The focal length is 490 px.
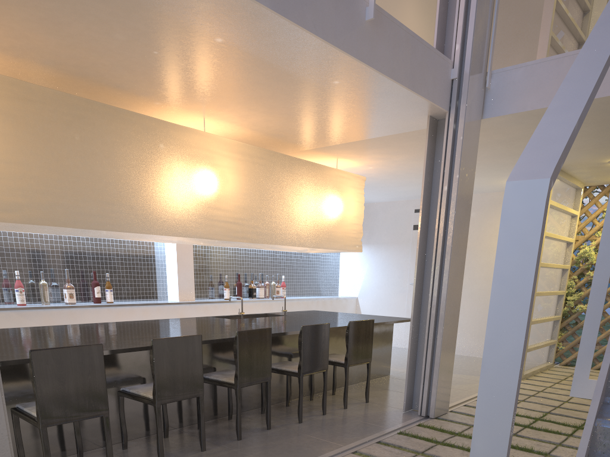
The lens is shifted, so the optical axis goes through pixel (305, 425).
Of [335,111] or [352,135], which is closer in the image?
[335,111]

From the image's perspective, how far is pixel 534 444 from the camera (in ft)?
6.28

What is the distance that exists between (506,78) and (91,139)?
1.57m

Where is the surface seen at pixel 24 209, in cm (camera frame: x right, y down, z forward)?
(-91, -70, 158)

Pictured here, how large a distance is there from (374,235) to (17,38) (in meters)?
3.36

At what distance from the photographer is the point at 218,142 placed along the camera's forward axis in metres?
2.07

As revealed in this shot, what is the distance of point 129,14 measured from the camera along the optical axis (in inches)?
48.4

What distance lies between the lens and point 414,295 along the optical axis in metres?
2.15

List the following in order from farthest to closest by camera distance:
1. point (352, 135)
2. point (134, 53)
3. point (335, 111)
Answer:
point (352, 135) > point (335, 111) > point (134, 53)

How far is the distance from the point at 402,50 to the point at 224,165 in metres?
0.85

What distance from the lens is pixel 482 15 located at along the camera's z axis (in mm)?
1802

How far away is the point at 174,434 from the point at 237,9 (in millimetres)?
1324

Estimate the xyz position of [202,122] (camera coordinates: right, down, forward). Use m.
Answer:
(-0.44, -1.30, 2.10)

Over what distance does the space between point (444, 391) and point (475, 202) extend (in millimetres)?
2256

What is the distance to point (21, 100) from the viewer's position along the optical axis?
1520mm

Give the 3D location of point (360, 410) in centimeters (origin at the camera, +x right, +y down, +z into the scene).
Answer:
(26, -7, 233)

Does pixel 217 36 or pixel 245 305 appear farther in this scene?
pixel 245 305

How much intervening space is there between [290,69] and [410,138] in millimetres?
943

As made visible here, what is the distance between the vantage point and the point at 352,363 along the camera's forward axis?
2.30 meters

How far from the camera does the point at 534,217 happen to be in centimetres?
26

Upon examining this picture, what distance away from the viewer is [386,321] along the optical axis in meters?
2.73

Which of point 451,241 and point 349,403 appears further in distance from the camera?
point 349,403

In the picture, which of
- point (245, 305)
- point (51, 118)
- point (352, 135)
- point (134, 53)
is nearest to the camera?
point (134, 53)
